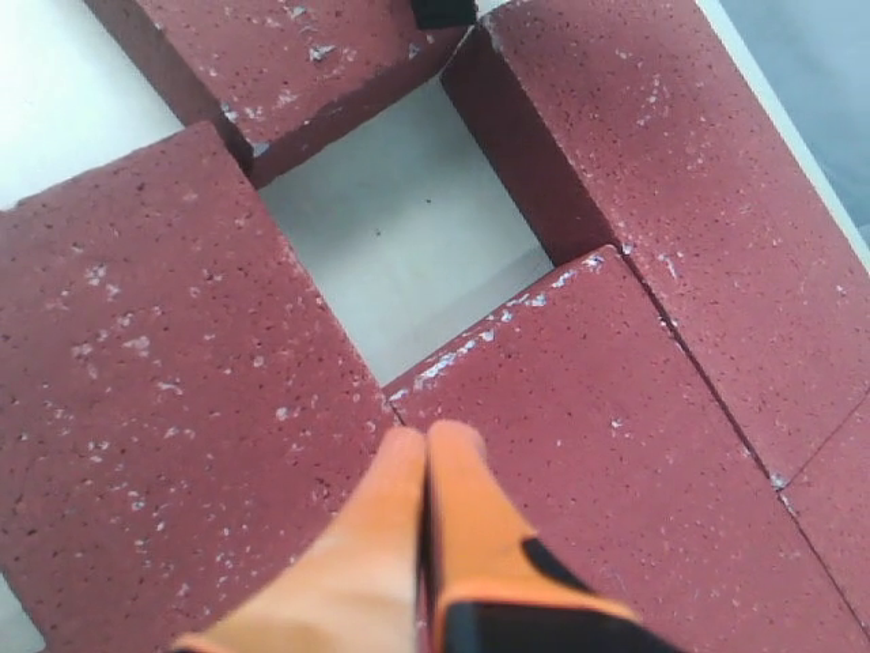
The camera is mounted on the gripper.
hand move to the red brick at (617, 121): right: 8.3 cm / up: 4.2 cm / forward: 20.0 cm
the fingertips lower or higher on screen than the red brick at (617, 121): lower
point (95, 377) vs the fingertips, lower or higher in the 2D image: higher
